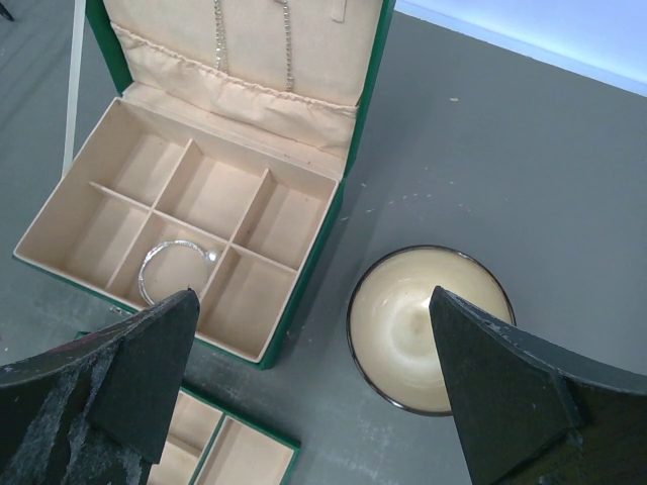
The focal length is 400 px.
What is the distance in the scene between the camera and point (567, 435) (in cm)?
7.0

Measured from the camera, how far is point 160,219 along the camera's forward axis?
0.372m

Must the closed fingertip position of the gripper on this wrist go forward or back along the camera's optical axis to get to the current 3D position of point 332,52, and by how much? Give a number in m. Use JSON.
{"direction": "forward", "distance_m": 0.126}

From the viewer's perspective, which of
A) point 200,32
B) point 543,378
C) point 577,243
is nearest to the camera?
point 543,378

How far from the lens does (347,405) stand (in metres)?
0.347

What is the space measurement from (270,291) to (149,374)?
0.264 meters

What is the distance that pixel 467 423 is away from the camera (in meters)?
0.115

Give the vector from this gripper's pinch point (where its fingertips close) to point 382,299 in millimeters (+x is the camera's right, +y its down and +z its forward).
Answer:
(54, 26, 190)

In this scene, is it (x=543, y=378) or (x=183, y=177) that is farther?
(x=183, y=177)

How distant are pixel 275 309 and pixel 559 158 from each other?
33.7 centimetres

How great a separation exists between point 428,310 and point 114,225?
1.020ft

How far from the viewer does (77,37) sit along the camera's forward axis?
29.9 cm

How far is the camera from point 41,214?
32.9 centimetres

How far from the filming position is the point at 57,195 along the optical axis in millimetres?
336

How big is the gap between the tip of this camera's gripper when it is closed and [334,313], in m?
0.226

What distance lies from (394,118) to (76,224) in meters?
0.338

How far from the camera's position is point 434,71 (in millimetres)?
448

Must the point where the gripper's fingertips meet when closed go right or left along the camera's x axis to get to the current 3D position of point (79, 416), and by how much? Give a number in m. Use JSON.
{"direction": "left", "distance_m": 0.044}

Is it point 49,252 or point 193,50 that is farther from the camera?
point 49,252

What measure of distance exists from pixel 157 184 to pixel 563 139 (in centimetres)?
43.3

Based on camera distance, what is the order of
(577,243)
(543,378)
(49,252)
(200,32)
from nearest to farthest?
(543,378), (200,32), (49,252), (577,243)

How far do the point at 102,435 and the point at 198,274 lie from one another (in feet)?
0.972

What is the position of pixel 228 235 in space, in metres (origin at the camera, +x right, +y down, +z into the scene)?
(-0.092, -0.010, 0.386)

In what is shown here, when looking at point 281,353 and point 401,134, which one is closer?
point 281,353

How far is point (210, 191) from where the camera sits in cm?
39.9

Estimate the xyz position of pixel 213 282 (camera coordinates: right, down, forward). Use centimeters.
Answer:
(-9.6, 3.2, 34.8)

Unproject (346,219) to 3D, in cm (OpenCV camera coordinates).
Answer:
(2.3, -2.6, 39.7)
